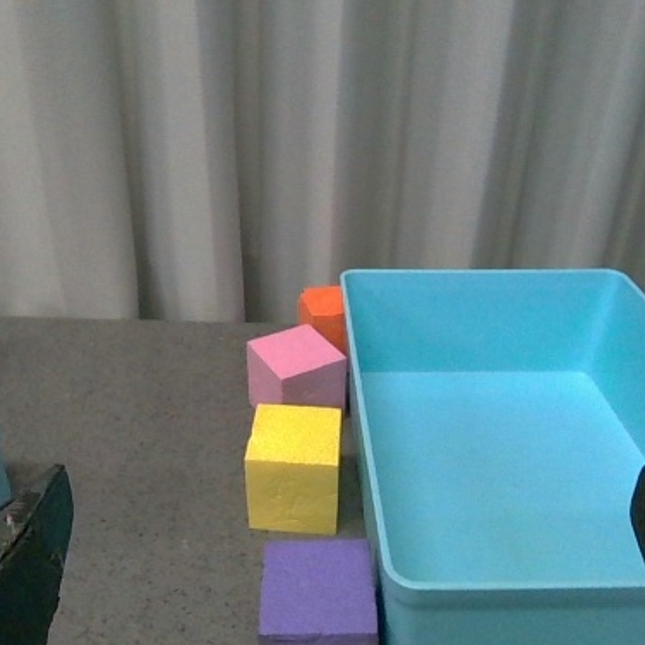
Question: Is a rightward sweep from the image centre the one that risks meeting the turquoise bin @ (515, 398)?
a: no b: yes
Answer: b

Question: If someone blew on the turquoise bin @ (515, 398) from the side facing the middle of the photo, which way would it drift in the image, left or right?
a: right b: left
Answer: a

